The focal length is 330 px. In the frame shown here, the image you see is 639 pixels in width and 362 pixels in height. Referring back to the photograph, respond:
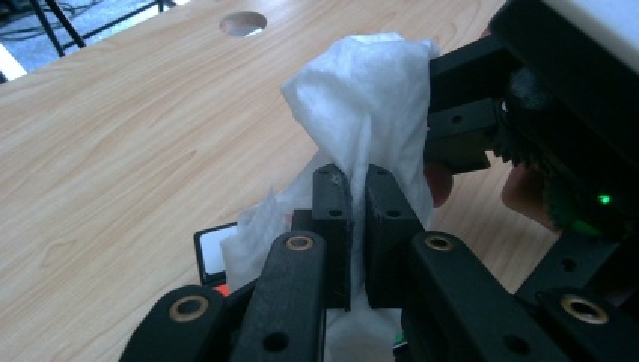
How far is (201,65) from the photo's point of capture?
0.298 m

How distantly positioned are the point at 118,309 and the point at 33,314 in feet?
0.145

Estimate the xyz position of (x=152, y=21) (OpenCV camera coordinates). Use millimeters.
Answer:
(-175, -168, 341)

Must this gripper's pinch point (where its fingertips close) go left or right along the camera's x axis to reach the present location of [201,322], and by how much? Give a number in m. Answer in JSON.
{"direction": "left", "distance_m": 0.029}

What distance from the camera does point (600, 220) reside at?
0.080 m

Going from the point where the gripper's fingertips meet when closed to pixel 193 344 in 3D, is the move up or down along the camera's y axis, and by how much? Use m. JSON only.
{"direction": "down", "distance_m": 0.017}

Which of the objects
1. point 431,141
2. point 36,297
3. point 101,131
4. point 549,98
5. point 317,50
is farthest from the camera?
point 317,50

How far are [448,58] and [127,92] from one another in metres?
0.267

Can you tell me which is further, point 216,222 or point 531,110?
point 216,222

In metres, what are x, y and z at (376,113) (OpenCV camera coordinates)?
(0.015, -0.018, 0.089)

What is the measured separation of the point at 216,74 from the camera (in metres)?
0.290

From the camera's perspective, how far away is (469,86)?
111mm

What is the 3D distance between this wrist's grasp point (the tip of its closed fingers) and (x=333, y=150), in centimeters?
3.0

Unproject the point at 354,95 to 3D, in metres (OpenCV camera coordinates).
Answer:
(0.010, -0.023, 0.089)

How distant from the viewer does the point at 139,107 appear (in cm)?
26.6

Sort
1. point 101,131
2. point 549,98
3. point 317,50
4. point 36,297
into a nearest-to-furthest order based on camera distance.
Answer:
point 549,98
point 36,297
point 101,131
point 317,50

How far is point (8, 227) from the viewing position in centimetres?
20.4

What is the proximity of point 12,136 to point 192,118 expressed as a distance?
134 millimetres

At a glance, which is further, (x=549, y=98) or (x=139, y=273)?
(x=139, y=273)

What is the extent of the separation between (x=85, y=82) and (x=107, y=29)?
54.34 inches

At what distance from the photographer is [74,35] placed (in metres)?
0.870

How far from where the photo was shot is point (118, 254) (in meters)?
0.193

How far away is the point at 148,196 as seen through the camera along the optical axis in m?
0.216

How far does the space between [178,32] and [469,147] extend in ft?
1.057

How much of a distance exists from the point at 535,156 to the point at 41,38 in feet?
6.109

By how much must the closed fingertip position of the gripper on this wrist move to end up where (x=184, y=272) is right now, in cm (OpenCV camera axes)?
(-8.7, 4.4, 7.3)
